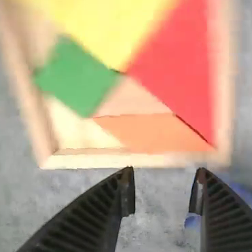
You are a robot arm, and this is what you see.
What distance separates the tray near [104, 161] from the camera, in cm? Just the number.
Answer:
19.7
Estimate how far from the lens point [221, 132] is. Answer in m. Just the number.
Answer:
0.180
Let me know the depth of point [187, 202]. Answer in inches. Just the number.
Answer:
8.6
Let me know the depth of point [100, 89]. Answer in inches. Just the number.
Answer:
6.9
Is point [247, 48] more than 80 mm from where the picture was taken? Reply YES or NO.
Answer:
YES
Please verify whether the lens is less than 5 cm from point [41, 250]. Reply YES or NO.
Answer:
NO
